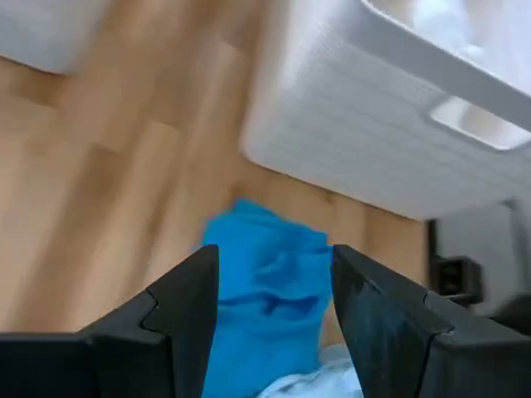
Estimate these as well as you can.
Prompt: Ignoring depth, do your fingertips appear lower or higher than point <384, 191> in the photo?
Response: lower

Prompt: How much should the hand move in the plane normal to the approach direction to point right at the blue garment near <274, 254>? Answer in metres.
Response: 0.016 right and 0.112 down

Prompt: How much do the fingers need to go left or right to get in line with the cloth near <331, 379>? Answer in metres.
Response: 0.061 right

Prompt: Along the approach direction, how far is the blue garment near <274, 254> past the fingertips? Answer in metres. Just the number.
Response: 0.212

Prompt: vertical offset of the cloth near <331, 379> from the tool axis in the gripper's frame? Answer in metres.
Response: 0.190 down

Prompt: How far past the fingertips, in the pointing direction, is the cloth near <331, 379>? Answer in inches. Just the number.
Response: 5.4

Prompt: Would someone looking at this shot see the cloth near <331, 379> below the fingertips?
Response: yes

